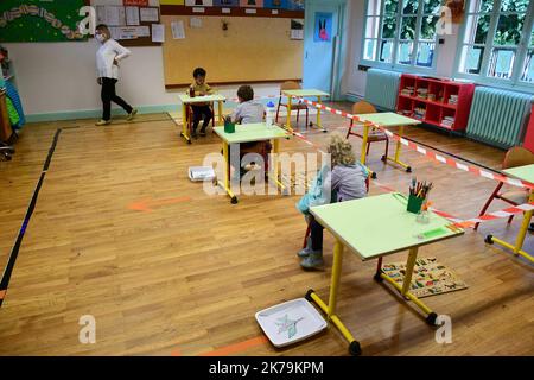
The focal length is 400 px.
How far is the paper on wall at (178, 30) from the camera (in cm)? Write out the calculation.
Opposite edges: (177, 20), (177, 39)
Actual size across the line of sight ~ 36.2 cm
Size in the image = 39 - 20 = 19 px
Depth = focal length * actual size / size in the image = 400 * 36.2 / 19 = 762.1 cm
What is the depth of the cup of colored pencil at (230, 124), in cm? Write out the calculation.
Opposite edges: (229, 116), (229, 133)
Actual size across the line of sight ~ 17.5 cm
Size in the image = 133 - 116 = 17 px
Depth = focal length * actual size / size in the image = 400 * 17.5 / 17 = 411.8 cm
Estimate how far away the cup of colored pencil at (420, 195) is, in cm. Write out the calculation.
Opposite edges: (422, 181), (413, 213)
Actual size across the line of sight ~ 19.7 cm
Size in the image = sqrt((422 - 413)**2 + (213 - 181)**2) = 33 px
Depth = focal length * actual size / size in the image = 400 * 19.7 / 33 = 238.8 cm
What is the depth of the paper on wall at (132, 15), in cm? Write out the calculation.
Opposite edges: (132, 6), (132, 25)
Actual size across the line of sight ~ 34.8 cm
Size in the image = 25 - 6 = 19 px
Depth = focal length * actual size / size in the image = 400 * 34.8 / 19 = 732.6 cm
